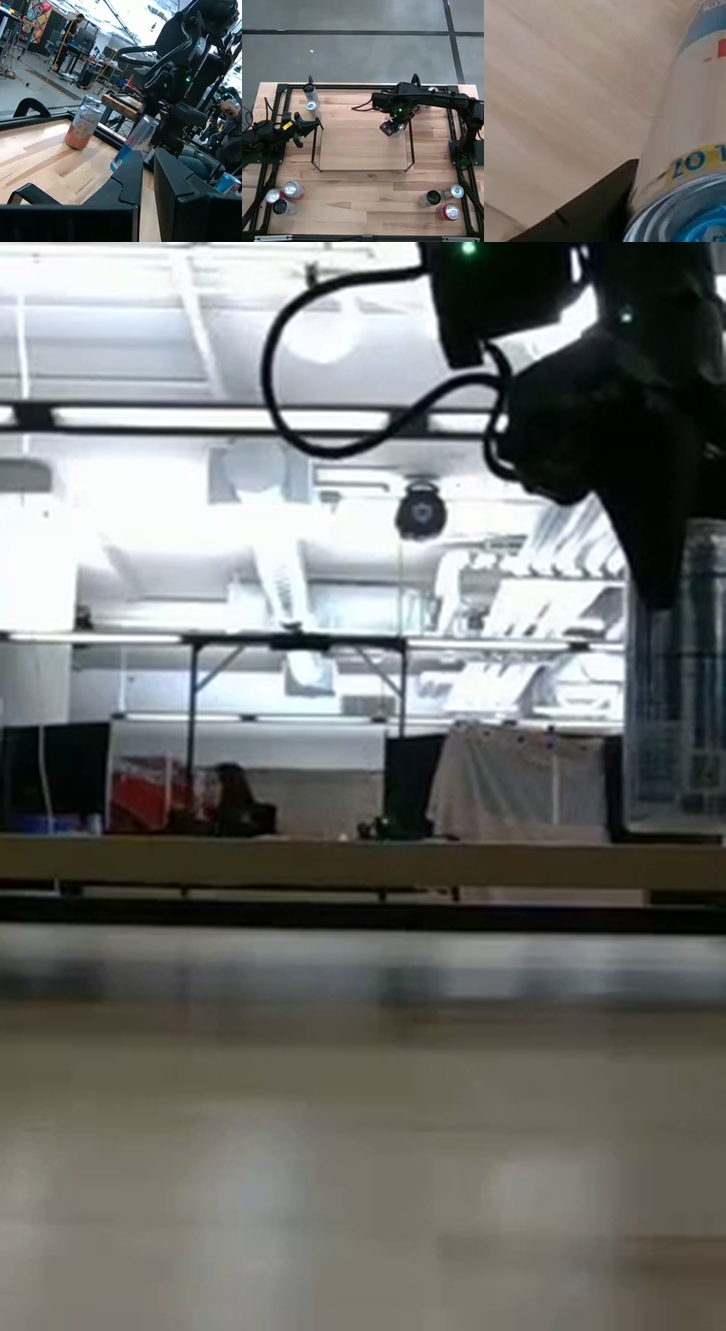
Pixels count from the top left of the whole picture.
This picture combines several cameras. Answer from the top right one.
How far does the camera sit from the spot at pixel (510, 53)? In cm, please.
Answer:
22.6 cm
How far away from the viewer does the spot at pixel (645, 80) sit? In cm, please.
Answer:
21.7 cm
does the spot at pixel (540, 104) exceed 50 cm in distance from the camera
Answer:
No
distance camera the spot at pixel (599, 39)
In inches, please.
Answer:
8.4 in
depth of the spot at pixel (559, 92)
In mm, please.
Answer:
230 mm
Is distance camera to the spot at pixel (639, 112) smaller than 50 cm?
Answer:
Yes
